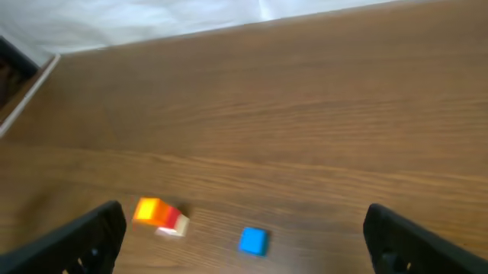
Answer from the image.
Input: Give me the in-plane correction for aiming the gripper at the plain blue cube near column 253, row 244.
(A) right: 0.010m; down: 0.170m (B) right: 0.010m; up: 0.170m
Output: A
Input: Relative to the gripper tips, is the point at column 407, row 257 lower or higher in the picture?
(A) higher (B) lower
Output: B
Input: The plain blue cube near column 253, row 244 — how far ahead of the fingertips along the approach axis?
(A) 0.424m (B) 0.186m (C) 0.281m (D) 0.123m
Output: D
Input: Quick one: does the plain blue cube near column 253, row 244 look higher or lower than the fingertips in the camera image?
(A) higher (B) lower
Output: B
